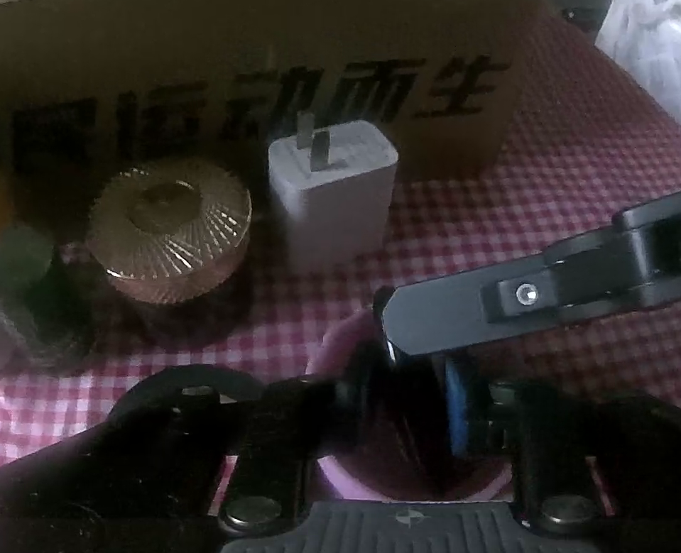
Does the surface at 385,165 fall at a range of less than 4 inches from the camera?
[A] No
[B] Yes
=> A
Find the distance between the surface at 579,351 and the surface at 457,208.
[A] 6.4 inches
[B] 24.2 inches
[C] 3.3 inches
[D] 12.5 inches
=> C
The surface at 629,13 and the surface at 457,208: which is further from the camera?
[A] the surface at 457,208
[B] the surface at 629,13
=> B
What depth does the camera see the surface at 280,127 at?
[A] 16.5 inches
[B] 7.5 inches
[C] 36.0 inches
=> B
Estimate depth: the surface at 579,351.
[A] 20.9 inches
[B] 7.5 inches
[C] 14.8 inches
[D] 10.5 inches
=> B
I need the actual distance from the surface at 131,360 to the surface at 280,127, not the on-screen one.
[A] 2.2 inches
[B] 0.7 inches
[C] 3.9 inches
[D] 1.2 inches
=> C
